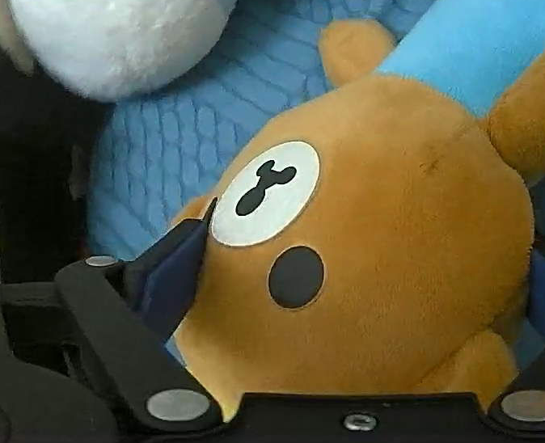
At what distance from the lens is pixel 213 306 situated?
136 millimetres

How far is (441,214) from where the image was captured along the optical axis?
12.0 cm

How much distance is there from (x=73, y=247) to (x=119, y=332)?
18.8 cm

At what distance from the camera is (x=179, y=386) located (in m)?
0.072

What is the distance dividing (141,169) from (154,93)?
38 mm

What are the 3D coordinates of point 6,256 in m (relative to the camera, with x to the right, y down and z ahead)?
(-0.104, 0.018, 0.222)

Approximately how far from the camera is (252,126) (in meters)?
0.270

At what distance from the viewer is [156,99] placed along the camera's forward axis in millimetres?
285

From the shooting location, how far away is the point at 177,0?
217 mm

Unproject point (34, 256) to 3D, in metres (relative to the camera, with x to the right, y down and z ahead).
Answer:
(-0.097, 0.018, 0.236)

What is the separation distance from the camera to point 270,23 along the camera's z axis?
28.4cm

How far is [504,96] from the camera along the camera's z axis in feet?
0.469

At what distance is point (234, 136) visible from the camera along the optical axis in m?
0.271

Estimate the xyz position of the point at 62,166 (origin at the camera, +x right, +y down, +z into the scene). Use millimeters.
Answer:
(-97, -22, 268)
